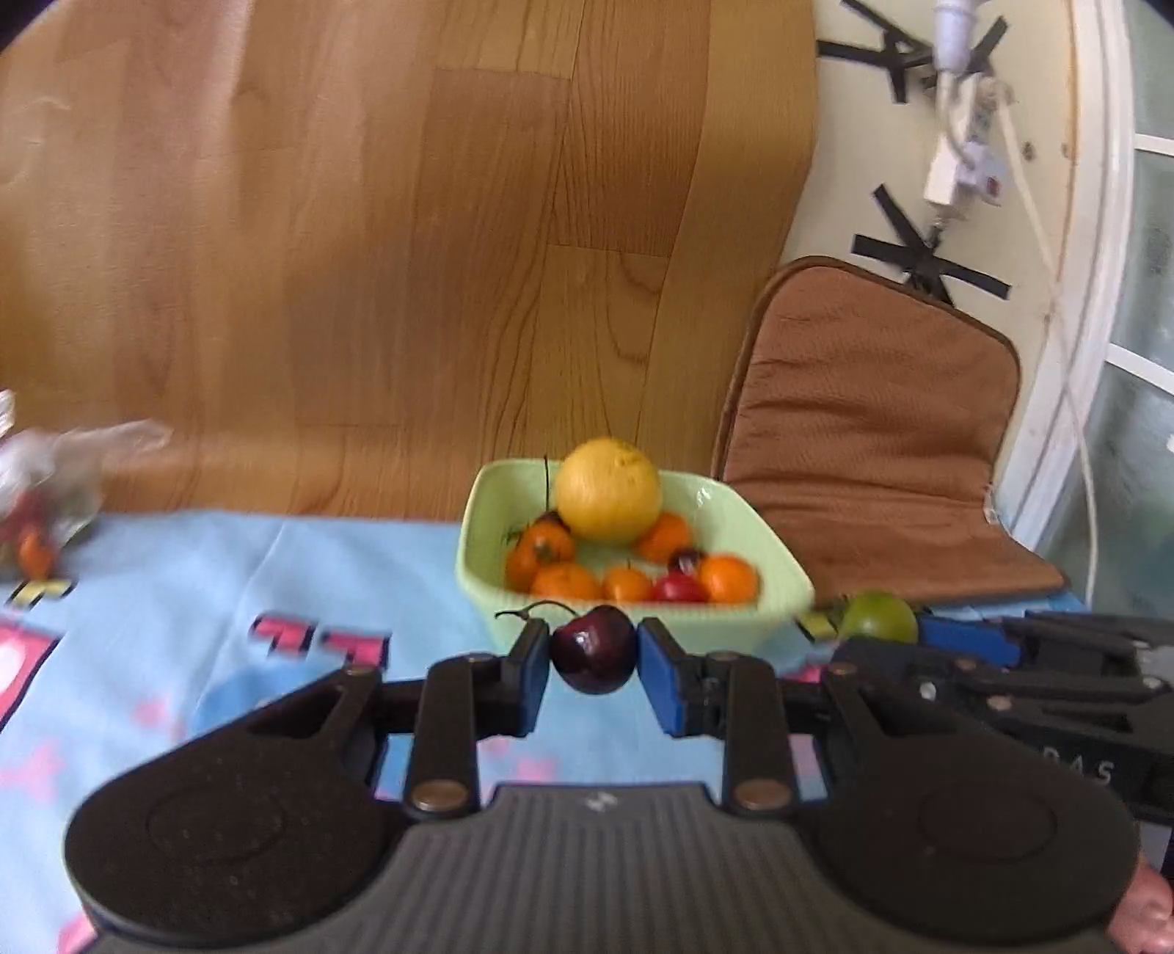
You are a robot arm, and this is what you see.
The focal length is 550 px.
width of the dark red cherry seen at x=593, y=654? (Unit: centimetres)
About 2.4cm.

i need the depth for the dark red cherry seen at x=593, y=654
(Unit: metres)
About 0.143m.

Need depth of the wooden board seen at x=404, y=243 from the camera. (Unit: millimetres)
About 320mm.

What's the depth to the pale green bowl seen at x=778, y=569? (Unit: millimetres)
About 292mm.

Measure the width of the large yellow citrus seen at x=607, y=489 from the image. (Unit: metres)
About 0.067m.

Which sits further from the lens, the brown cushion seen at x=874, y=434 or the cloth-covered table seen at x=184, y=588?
The brown cushion.

